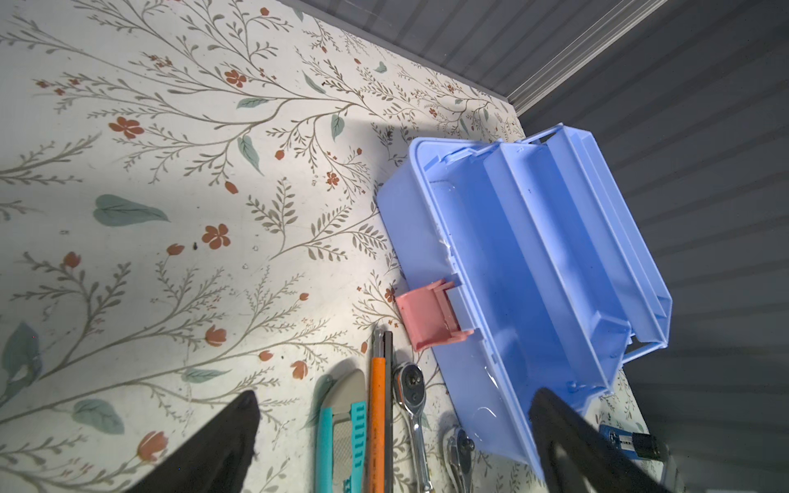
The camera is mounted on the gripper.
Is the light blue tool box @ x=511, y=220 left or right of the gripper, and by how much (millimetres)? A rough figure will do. right by 115 mm
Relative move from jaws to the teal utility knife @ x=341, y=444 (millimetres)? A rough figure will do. left by 33 mm / down by 96 mm / forward by 44 mm
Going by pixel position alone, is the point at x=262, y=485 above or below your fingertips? below
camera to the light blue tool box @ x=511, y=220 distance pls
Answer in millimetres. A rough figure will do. 269 mm
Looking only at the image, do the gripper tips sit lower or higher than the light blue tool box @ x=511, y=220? lower
